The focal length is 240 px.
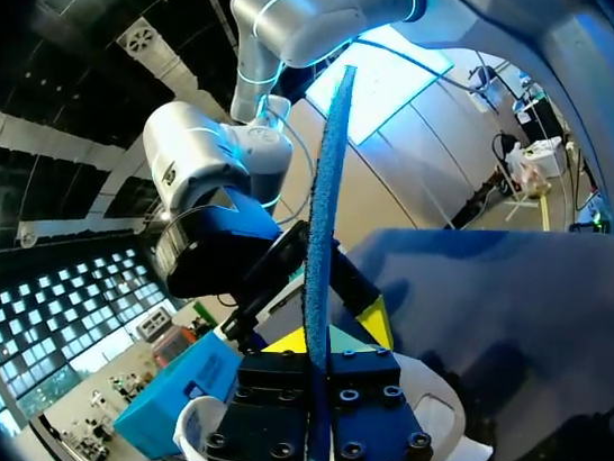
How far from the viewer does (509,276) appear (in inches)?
7.58

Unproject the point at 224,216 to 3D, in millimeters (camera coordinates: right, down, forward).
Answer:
(-55, -9, 151)

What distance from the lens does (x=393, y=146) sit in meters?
2.013

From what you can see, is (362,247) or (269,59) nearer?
(269,59)

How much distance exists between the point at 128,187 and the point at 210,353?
5.802 meters

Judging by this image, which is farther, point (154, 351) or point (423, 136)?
point (154, 351)

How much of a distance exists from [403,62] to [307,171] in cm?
126.6

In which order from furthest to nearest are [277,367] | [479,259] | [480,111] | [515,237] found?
[480,111] > [479,259] > [515,237] > [277,367]

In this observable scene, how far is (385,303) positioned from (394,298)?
0.066 ft

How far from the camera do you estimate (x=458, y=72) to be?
181.6cm

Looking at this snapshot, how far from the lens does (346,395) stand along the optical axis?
0.197 feet

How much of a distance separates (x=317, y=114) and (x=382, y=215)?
1.090 m

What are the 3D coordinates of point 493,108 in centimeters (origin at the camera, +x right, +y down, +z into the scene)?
(193.8, -132.0, 168.3)

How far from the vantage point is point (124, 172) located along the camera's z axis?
402.8 cm

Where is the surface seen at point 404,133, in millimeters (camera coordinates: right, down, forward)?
(911, -932, 1989)

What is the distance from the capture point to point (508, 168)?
1.518 m

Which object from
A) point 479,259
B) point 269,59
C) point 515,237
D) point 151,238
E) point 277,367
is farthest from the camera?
point 151,238

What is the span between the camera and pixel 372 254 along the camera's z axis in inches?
26.91

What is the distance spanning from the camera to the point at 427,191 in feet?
6.410

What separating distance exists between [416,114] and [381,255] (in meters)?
1.997

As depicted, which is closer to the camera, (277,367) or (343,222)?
(277,367)

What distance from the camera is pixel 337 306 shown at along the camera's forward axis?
527 millimetres

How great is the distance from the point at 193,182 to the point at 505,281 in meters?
0.340
